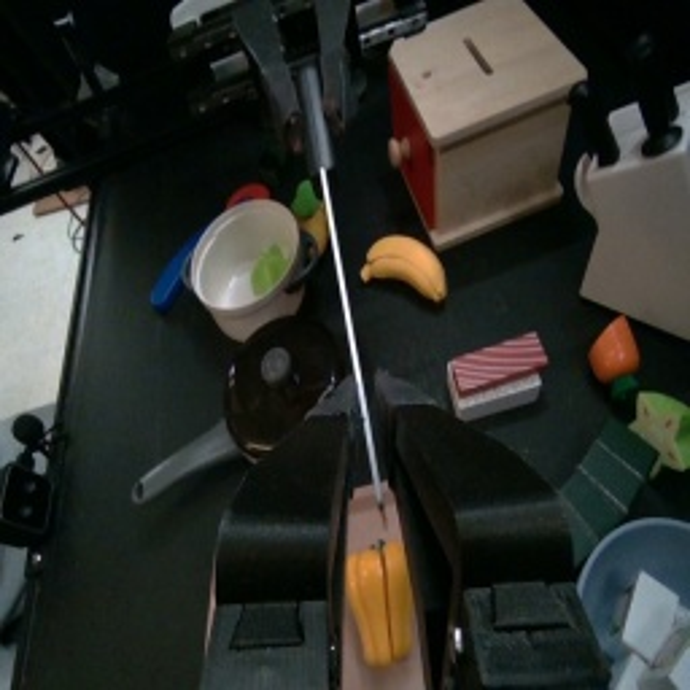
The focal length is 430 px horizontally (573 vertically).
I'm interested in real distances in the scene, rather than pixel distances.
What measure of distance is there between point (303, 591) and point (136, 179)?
0.691 meters

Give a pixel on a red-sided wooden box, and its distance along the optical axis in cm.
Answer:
(489,122), 36.5 cm

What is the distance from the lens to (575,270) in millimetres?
406

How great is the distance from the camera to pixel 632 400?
1.071 feet

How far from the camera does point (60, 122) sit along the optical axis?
2.360ft

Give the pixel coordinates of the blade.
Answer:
(343, 297)

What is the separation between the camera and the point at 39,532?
37.0 cm

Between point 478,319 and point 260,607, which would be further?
point 478,319

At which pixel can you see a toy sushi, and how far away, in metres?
(494, 365), 0.343 metres

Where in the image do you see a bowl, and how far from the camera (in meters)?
[257, 265], 0.448 meters

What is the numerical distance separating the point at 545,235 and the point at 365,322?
19.8cm

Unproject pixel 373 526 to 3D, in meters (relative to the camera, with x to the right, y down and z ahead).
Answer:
(0.020, 0.107, 0.328)

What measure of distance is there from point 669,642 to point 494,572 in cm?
24.2

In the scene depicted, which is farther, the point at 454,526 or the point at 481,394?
the point at 481,394

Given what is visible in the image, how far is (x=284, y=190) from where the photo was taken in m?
0.548

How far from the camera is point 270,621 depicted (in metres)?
0.069

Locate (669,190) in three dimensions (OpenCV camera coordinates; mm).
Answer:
(223, -79, 289)

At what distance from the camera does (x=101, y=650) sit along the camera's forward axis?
32.2 cm

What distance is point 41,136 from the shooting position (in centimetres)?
75.2

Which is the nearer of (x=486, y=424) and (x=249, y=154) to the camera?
(x=486, y=424)

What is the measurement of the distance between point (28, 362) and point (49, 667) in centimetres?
149.5

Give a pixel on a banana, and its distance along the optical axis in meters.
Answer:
[408,262], 0.414 meters
